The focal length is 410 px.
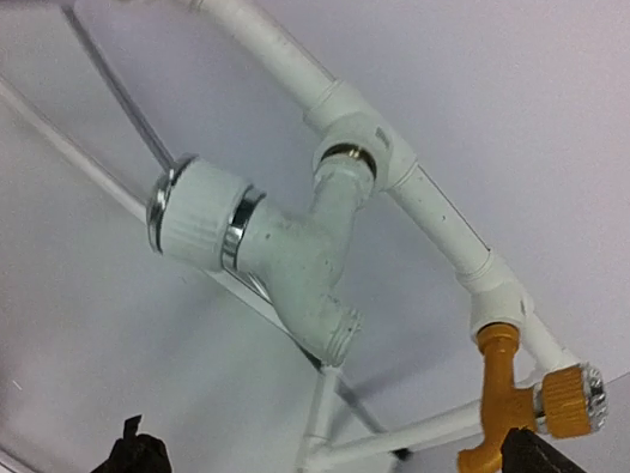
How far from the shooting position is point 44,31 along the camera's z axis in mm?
601

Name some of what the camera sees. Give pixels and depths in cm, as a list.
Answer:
- white faucet [276,253]: 13.8 cm
- yellow-orange faucet [500,402]: 19.8 cm

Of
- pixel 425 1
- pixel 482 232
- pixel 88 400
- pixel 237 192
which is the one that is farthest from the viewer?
pixel 482 232

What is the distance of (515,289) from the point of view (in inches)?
10.29

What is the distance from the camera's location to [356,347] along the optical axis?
2.191ft

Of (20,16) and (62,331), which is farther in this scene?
(20,16)

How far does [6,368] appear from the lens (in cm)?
33.4

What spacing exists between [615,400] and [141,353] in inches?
25.66

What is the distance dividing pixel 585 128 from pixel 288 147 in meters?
0.411

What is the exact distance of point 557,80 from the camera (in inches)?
16.34

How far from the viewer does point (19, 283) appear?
39.2 cm

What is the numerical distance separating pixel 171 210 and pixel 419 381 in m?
0.600

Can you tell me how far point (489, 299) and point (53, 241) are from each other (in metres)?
0.487

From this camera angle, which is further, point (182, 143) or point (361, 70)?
point (182, 143)

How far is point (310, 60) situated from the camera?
0.209 metres

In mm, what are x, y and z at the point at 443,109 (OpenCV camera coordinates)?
(162, -162, 490)

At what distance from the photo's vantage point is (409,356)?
62.9 centimetres

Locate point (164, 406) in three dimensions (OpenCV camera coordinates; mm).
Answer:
(-184, 203, 448)
